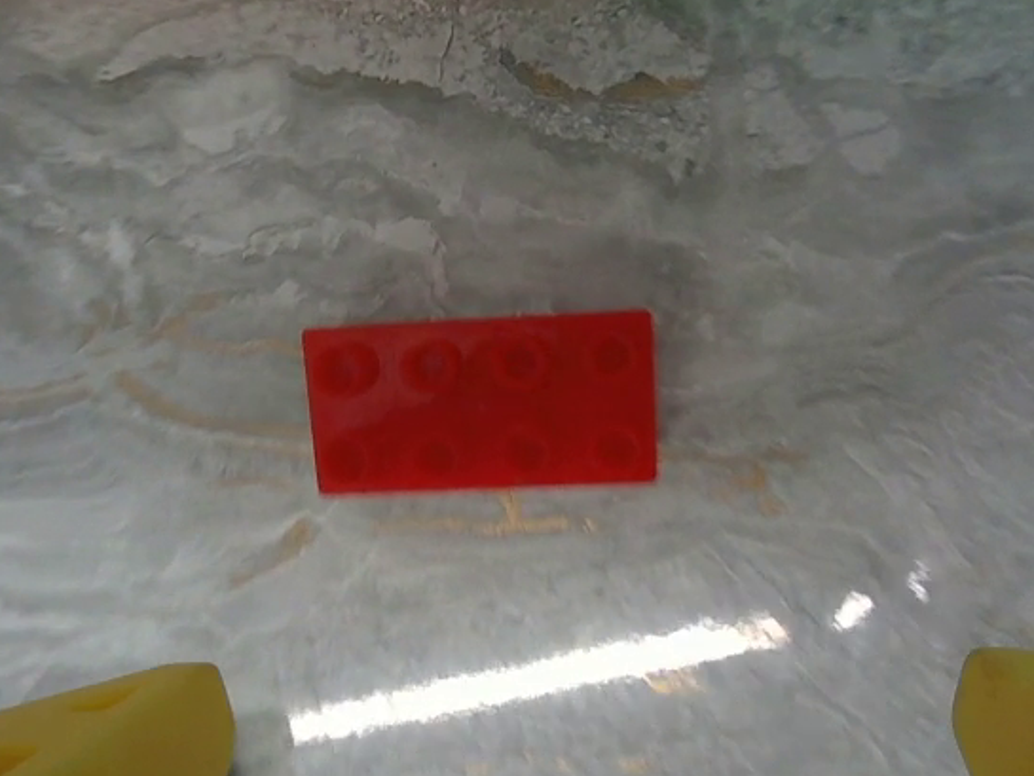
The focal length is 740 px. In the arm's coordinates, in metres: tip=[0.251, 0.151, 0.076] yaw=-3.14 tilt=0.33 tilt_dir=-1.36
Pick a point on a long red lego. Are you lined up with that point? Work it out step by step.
Long red lego: at (513, 401)
Going straight down, the gripper lands at: (612, 544)
Error right in the image ≈ -0.016 m
Error up in the image ≈ 0.032 m
Image right, in the arm's axes = (cos(yaw), sin(yaw)) = (cos(-3.14), sin(-3.14)) = (-1.000, -0.002)
Image up, in the arm's axes = (-sin(yaw), cos(yaw)) = (0.002, -1.000)
Move = error right · image right + error up · image up = -0.016 · (-1.000, -0.002) + 0.032 · (0.002, -1.000) = (0.016, -0.032) m
Goal = tip + move = (0.251, 0.151) + (0.016, -0.032) = (0.267, 0.119) m
Distance to move = √(0.016² + (-0.032)²) = 0.036 m
Lined up (within 0.02 m)? 0.036 ≥ 0.02, so no
